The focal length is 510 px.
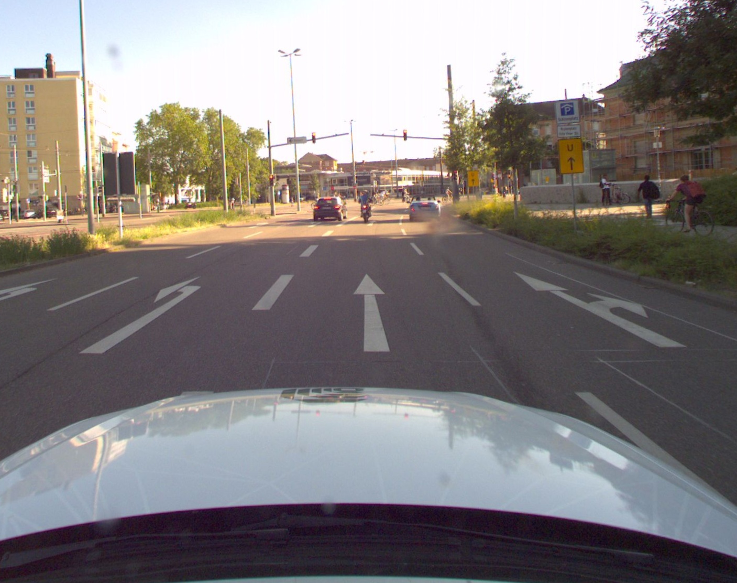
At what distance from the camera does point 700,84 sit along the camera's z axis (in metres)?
6.83

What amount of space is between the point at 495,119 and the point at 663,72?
37.2ft

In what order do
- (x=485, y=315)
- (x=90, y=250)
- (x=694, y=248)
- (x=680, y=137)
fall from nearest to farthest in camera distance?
(x=485, y=315)
(x=680, y=137)
(x=694, y=248)
(x=90, y=250)

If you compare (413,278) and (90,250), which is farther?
(90,250)

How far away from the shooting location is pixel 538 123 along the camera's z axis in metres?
17.4

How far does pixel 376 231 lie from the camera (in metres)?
20.9

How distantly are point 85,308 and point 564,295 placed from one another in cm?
701

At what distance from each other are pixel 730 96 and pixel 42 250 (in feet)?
47.4

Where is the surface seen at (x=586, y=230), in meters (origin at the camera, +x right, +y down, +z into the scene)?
(4.79, -1.41, 11.85)

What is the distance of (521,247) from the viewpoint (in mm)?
14280

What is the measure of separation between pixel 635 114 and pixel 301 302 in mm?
6144

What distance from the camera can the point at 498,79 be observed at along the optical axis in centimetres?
1817

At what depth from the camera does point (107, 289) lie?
8.63 metres

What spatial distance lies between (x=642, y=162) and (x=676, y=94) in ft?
165

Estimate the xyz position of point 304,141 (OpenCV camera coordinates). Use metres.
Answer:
(-4.97, -11.07, 36.87)

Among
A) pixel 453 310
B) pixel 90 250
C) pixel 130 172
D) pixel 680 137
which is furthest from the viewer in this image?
pixel 130 172

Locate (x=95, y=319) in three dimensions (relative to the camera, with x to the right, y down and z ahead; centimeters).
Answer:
(-360, 37, 651)

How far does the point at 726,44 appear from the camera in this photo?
702 cm

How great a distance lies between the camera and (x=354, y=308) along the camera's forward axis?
284 inches

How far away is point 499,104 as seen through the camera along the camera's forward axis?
18100 millimetres

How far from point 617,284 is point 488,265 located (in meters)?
2.79

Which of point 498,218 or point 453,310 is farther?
point 498,218

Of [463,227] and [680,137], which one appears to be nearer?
[680,137]
